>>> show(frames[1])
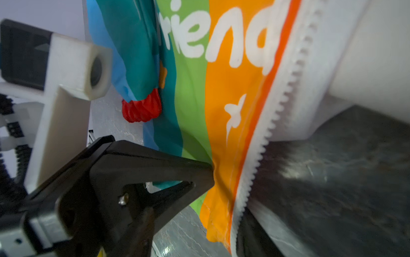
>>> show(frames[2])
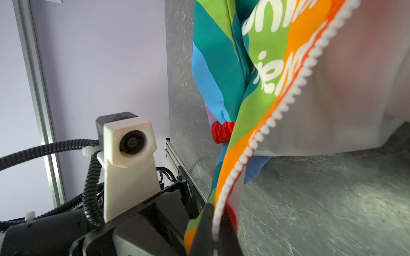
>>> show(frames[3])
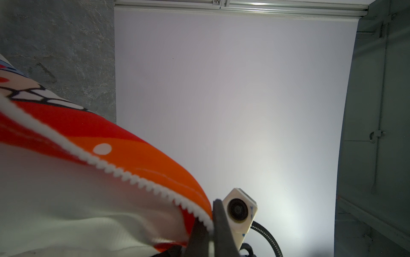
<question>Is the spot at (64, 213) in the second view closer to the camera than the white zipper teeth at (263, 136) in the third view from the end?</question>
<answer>No</answer>
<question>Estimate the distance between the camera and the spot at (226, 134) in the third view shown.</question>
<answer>60.0 cm</answer>
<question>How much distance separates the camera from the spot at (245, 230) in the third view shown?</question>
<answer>14.5 cm</answer>
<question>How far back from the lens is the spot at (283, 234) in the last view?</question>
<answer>65.5 cm</answer>
